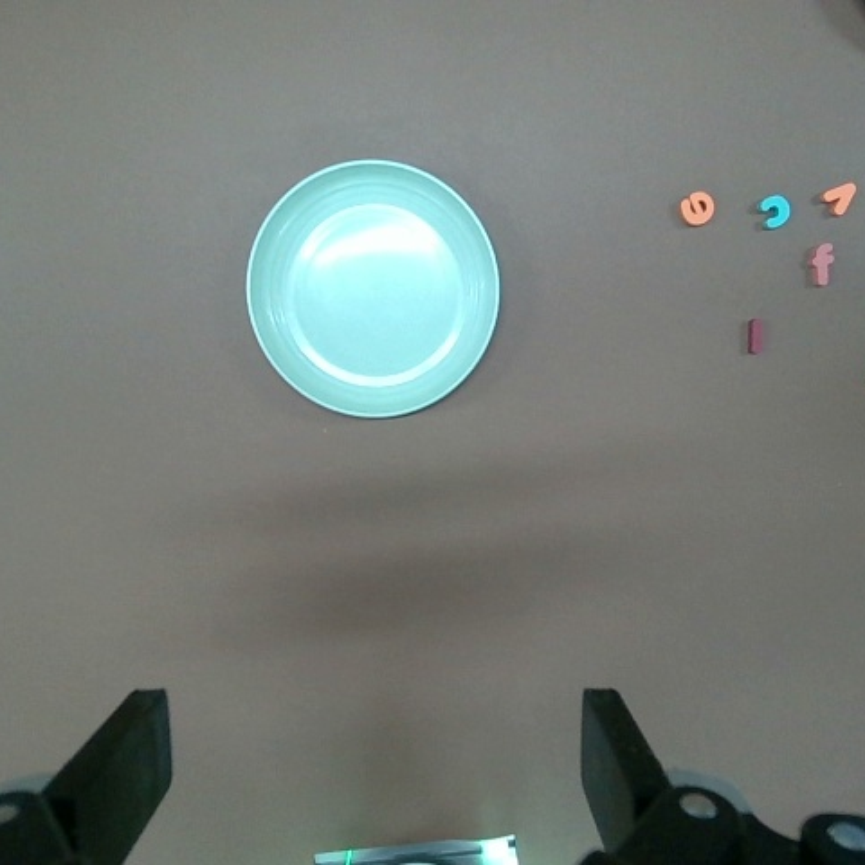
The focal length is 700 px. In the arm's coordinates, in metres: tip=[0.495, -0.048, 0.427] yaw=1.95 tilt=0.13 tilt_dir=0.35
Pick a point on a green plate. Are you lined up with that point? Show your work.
Green plate: at (373, 280)
Going straight down, the gripper lands at: (410, 408)
Offset right in the picture ≈ -0.028 m
Offset up in the picture ≈ 0.102 m
Picture right, in the arm's axes = (cos(yaw), sin(yaw)) = (cos(1.95), sin(1.95)) = (-0.370, 0.929)
Picture up, in the arm's axes = (-sin(yaw), cos(yaw)) = (-0.929, -0.370)
Move = offset right · picture right + offset up · picture up = -0.028 · (-0.370, 0.929) + 0.102 · (-0.929, -0.370) = (-0.084, -0.064) m
Target = tip + move = (0.495, -0.048) + (-0.084, -0.064) = (0.411, -0.112) m
Length of the move = √((-0.084)² + (-0.064)²) = 0.106 m
Lined up (within 0.02 m)? 0.106 ≥ 0.02, so no
